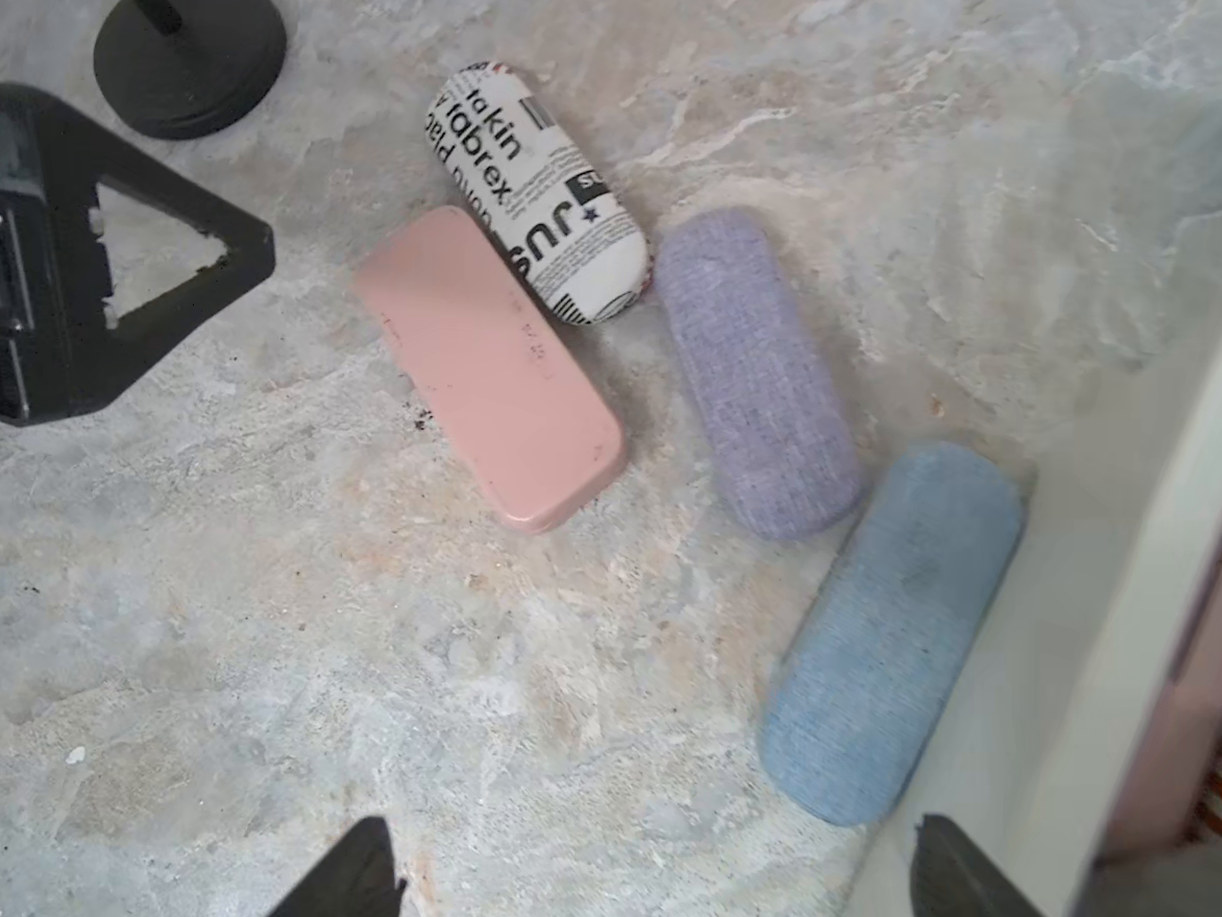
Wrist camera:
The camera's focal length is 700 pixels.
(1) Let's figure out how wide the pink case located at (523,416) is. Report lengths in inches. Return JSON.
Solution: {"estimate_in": 2.7}
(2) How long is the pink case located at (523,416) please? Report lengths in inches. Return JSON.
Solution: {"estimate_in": 6.6}
